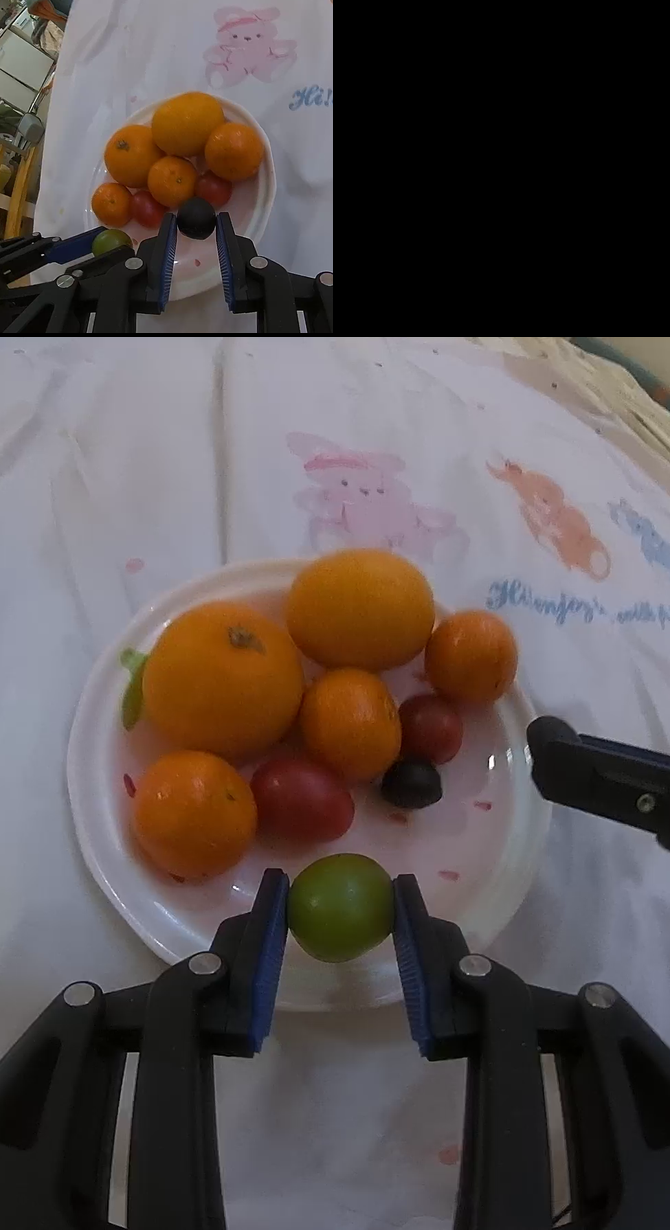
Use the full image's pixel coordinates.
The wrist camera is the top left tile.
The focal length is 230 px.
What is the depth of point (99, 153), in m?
0.270
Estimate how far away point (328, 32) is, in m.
0.186
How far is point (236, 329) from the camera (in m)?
0.143
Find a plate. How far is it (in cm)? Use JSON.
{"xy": [267, 197], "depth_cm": 15.6}
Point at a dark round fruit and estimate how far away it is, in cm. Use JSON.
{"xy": [196, 218], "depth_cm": 12.3}
